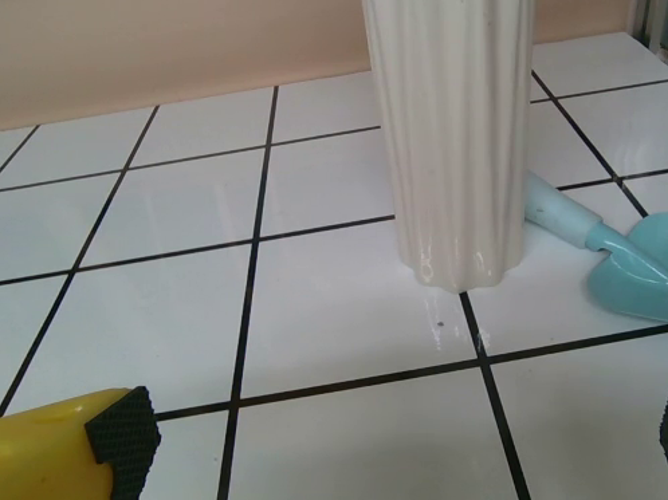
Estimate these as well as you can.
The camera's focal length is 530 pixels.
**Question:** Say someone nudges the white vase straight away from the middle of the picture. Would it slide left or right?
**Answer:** right

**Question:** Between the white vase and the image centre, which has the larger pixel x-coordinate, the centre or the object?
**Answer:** the object

